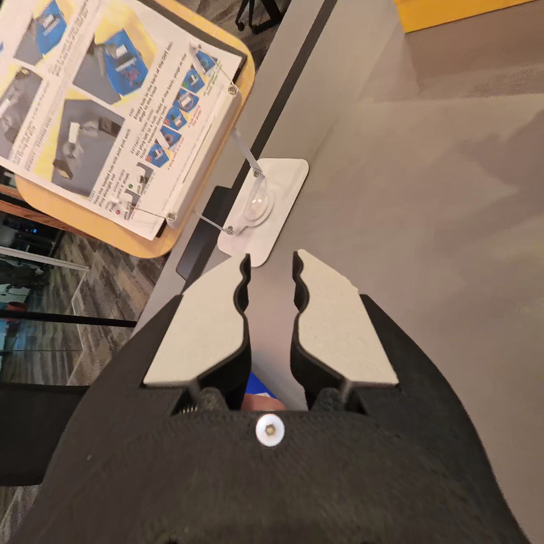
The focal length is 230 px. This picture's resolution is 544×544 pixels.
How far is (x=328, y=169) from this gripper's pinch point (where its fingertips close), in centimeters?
32.1

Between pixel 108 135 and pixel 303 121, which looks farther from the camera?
pixel 303 121

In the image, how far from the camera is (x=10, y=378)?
4.446 metres

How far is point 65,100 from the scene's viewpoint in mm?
311

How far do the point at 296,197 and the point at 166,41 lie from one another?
283 millimetres

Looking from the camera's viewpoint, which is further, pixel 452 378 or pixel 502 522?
pixel 452 378

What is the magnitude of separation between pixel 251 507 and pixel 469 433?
5.0cm

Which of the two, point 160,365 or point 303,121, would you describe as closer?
point 160,365

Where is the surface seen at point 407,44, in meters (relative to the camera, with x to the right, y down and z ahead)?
(0.219, -0.366, 0.368)

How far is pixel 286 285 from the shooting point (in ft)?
1.272

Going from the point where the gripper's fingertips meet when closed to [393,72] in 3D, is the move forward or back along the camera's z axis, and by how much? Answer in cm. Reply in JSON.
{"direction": "forward", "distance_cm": 22.7}

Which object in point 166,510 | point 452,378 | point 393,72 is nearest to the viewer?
point 166,510

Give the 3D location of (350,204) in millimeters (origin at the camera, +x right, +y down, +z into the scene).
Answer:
(122, -105, 355)

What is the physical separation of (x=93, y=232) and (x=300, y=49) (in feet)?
2.002

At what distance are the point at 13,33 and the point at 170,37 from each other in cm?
24.1

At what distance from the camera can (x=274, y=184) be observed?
0.465m

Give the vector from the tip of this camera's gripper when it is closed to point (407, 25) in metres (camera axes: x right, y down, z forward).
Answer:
(0.214, -0.380, 0.218)

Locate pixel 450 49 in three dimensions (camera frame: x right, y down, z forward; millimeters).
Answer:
(254, -317, 324)

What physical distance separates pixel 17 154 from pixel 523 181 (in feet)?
2.045

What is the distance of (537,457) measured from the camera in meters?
0.189

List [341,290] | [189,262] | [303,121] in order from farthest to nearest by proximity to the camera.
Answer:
[189,262] > [303,121] > [341,290]

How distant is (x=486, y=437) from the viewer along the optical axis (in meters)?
0.208

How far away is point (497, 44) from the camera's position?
0.289m

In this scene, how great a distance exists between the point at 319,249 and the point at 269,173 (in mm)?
223

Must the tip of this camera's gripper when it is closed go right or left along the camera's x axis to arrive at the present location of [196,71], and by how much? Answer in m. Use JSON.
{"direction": "left", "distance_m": 0.105}

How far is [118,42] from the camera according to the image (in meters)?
0.309

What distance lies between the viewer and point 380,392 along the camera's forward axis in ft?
0.198
